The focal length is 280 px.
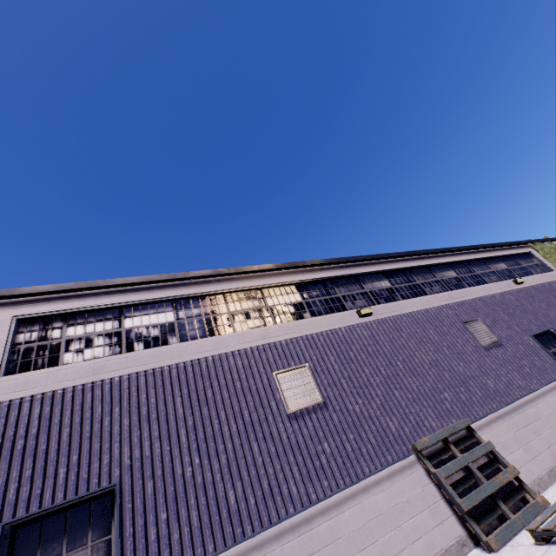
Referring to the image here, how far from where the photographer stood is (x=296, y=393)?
670 centimetres

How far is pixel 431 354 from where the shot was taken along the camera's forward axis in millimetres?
8602

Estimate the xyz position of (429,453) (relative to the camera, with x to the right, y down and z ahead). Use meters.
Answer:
(3.57, 4.12, 6.54)

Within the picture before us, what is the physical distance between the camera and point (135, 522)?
4598 millimetres

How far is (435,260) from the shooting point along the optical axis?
1232 centimetres

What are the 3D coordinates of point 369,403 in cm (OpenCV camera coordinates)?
(231, 316, 701)

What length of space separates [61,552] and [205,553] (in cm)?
219

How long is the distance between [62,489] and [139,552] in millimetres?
1635

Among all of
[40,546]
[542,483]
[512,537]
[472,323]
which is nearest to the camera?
[40,546]

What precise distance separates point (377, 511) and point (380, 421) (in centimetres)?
176

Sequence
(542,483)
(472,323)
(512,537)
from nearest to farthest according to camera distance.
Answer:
(512,537) → (542,483) → (472,323)

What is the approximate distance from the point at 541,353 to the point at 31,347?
15299 millimetres

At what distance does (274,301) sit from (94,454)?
17.8 ft

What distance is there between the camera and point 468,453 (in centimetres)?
638

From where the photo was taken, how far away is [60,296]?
6922 millimetres

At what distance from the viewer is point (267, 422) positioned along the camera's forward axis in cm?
612

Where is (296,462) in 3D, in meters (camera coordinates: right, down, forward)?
(0.39, 3.81, 5.74)

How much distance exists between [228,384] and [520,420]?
816 centimetres

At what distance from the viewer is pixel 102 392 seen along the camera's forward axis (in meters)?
5.75

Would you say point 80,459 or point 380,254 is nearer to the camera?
point 80,459

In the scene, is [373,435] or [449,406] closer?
[373,435]

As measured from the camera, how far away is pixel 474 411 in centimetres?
760

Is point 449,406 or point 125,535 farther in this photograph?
point 449,406
